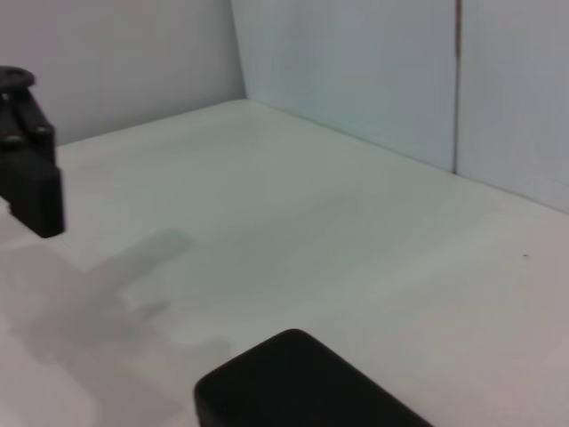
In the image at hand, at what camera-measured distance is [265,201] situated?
1.746ft

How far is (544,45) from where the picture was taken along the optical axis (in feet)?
1.37

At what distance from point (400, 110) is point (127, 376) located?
14.86 inches

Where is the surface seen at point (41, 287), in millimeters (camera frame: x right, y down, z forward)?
(-198, 58, 433)

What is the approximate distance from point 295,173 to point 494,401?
1.117 feet

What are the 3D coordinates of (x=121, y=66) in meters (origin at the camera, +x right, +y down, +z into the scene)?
(-0.231, -0.203, 0.740)

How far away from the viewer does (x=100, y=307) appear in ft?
1.32

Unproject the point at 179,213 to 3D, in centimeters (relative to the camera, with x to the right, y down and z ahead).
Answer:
(-10.9, -0.2, 52.6)

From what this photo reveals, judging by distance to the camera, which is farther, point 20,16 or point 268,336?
point 20,16

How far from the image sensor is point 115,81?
742 millimetres

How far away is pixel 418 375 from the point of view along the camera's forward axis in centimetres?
31.6

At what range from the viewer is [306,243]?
1.496 ft

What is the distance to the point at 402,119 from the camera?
1.857 feet

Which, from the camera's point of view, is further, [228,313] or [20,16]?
[20,16]

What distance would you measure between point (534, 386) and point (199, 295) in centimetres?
23.0

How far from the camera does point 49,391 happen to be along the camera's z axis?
32.8 cm

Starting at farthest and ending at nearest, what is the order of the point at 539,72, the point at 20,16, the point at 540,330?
1. the point at 20,16
2. the point at 539,72
3. the point at 540,330

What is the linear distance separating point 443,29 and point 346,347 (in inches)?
12.03

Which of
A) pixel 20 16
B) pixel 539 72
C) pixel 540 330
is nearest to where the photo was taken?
pixel 540 330

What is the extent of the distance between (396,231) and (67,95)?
1.612 ft

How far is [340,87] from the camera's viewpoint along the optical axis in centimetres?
62.7

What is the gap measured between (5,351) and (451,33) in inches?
17.08
